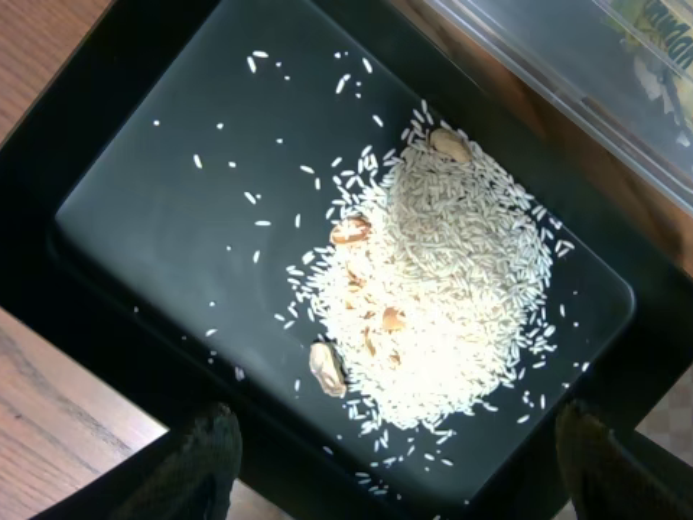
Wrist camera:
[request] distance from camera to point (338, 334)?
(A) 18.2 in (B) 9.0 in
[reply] B
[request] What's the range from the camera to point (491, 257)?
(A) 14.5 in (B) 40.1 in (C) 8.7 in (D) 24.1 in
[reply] C
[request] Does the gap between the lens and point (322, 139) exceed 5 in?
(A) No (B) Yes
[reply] B
